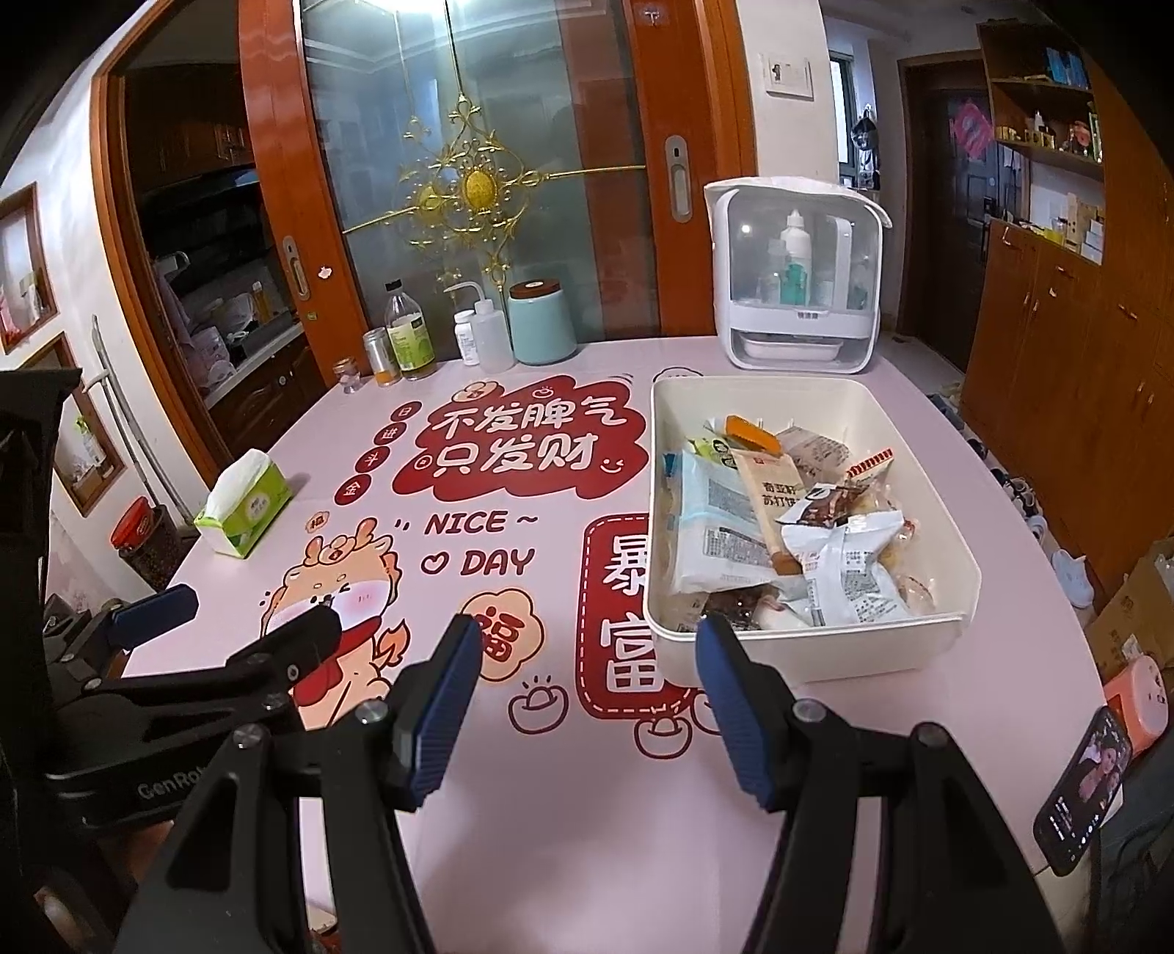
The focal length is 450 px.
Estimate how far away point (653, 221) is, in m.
0.673
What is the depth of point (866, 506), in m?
0.313
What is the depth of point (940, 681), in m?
0.255
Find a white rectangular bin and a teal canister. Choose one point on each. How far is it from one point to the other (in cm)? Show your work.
White rectangular bin: at (841, 409), depth ≈ 45.4 cm
Teal canister: at (540, 316), depth ≈ 69.6 cm
Gap across the image ≈ 42.5 cm
Depth gap = 69.6 - 45.4 = 24.2 cm
Distance = √(gap across the image² + depth gap²) = √(42.5² + 24.2²) = 48.9 cm
